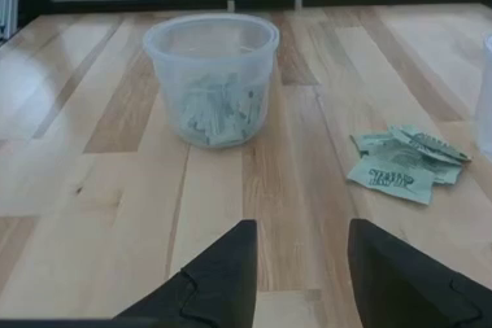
the pale green packet at (405, 182) separation from fingertips: 22.5 cm
